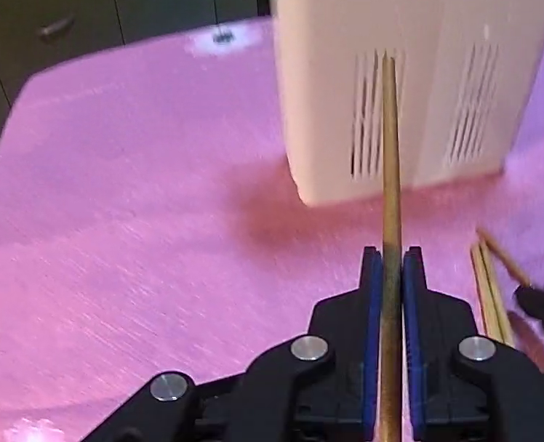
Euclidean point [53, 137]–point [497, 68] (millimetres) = 316
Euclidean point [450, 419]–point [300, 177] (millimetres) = 184
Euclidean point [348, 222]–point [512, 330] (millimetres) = 105
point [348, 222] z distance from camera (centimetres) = 24.5
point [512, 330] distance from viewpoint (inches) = 7.4
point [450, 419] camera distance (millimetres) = 66
